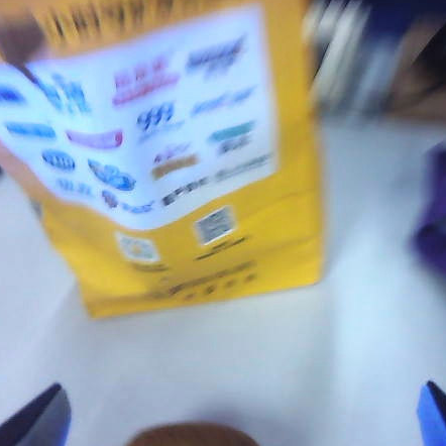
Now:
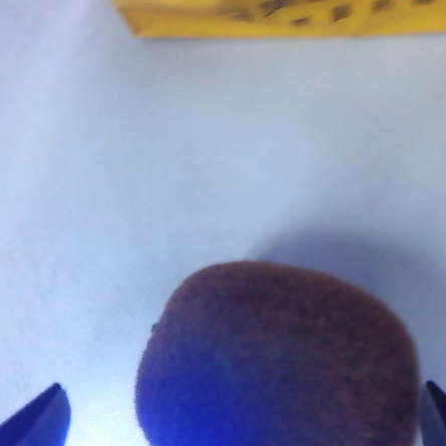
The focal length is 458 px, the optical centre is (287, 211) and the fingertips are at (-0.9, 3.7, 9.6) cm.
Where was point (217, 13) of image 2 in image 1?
[146, 296]
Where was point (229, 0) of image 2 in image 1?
[153, 289]
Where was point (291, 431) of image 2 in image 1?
out of view
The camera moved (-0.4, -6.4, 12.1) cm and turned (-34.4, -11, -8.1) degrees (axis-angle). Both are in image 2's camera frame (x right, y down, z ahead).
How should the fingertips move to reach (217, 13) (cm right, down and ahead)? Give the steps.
Same point in image 1: (146, 296)
Lens distortion: small
Without the rotation = (146, 296) rotated by (34.4, 11, 8.1) degrees = (242, -6)
Disparity in x = 242 - 217 = 25 px
Pixels from centre = 242 - 287 = -45 px
Depth = (focal length * move right - pixels from centre * move ahead) / disparity = (458 * (-0.4) - (-45) * 12.1) / 25 = (-183.2 - (-544.5)) / 25 = 361.3 / 25 = 14.5 cm
Right of the camera = (x - centre x) * depth / focal length = (217 - 287) * 14.5 / 458 = -2.2 cm
Down from the camera = (y - centre y) * depth / focal length = (13 - 211) * 14.5 / 458 = -6.3 cm
Offset = (right, down, depth) - fingertips = (-2.2, -6.3, 14.5) - (-0.9, 3.7, 9.6) = (-1.3, -10.0, 4.9) cm
Between the fingers? no
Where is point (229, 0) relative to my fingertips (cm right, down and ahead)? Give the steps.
Same point in image 1: (153, 289)
Lens distortion: small, but the point shifts too little to triangulate reliably
Depth: about 13.0 cm
Right of the camera = (x - centre x) * depth / focal length = (229 - 287) * 13.0 / 458 = -1.6 cm
Down from the camera = (y - centre y) * depth / focal length = (0 - 211) * 13.0 / 458 = -6.0 cm
Offset = (right, down, depth) - fingertips = (-1.6, -6.0, 13.0) - (-0.9, 3.7, 9.6) = (-0.7, -9.7, 3.4) cm
Between the fingers? no
